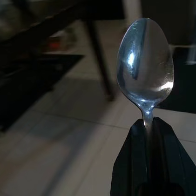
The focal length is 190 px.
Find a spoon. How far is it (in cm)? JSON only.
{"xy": [145, 73], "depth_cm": 12.0}
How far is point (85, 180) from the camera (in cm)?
88.7
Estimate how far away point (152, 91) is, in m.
0.120
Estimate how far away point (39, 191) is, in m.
0.890
